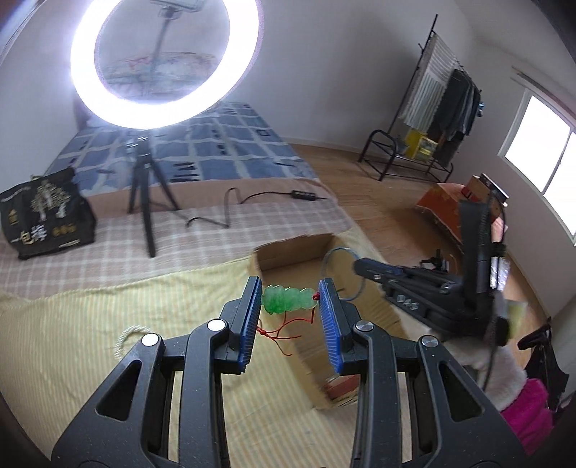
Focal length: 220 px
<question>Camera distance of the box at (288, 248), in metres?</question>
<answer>0.367 meters</answer>
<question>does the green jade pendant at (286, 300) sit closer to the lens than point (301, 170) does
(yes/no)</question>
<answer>yes</answer>
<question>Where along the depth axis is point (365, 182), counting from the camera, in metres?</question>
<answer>1.621 meters</answer>
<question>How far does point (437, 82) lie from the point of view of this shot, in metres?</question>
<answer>1.331 meters</answer>
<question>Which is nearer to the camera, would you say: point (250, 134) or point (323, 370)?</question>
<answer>point (323, 370)</answer>
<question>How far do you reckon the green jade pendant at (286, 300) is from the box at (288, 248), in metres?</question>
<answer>0.250 meters</answer>
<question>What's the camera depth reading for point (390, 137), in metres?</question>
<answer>1.581 meters</answer>
